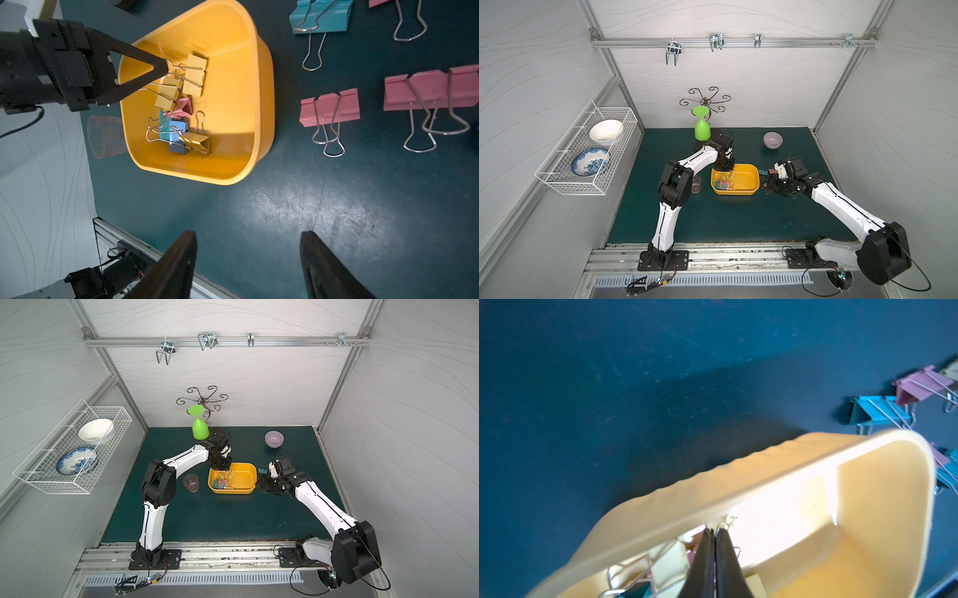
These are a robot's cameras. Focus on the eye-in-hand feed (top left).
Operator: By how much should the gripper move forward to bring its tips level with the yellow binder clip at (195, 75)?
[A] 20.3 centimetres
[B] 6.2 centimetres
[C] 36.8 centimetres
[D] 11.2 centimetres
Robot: [A] 20.3 centimetres
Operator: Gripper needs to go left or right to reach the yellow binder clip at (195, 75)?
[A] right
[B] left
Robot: [B] left
